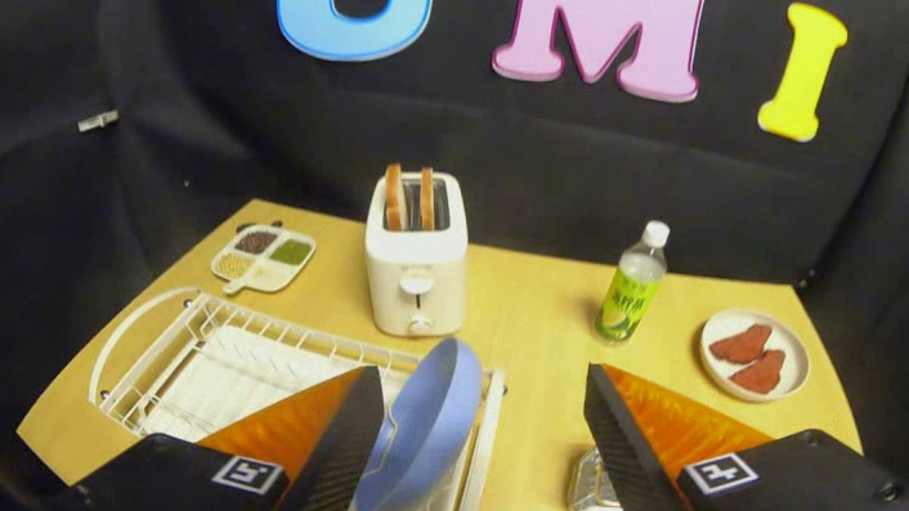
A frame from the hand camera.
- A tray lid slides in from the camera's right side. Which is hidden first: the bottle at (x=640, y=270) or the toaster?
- the bottle
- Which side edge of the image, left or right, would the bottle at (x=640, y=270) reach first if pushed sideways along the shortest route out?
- right
